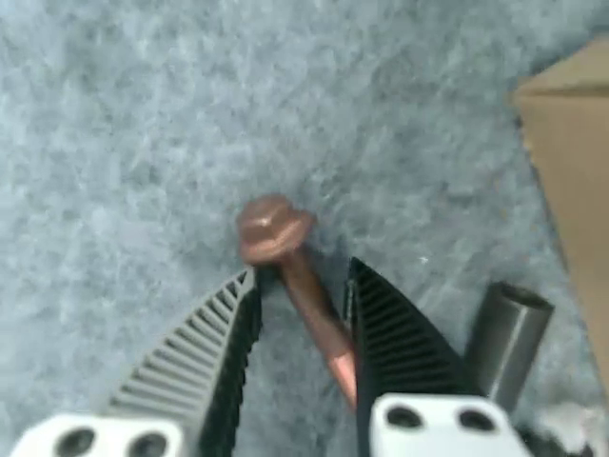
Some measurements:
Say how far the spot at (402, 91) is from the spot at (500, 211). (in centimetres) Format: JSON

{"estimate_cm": 4.6}

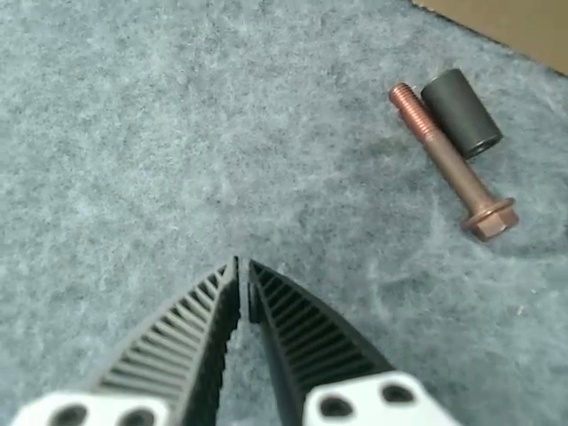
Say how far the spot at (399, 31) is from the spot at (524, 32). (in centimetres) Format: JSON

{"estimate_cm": 5.4}

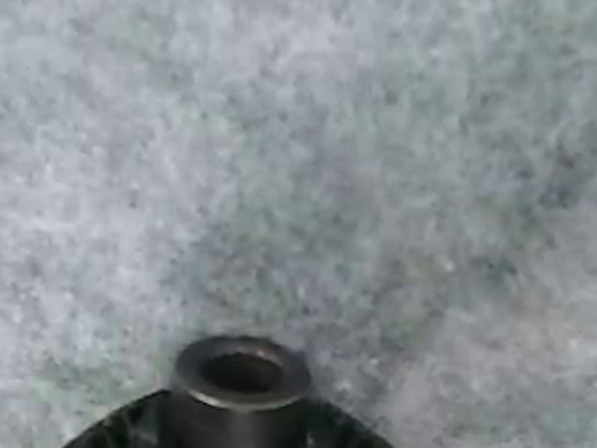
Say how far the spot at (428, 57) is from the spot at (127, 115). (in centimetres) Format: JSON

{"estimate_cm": 3.8}

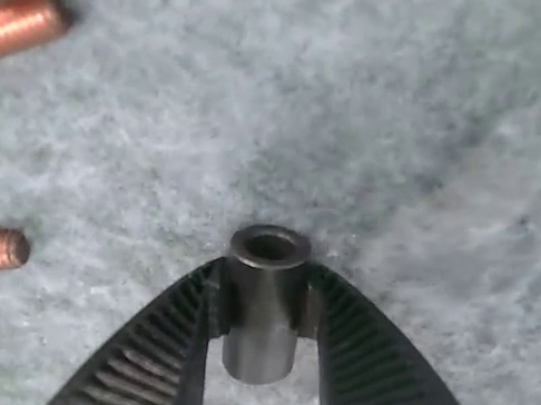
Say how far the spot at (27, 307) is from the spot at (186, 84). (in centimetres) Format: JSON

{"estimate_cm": 7.5}

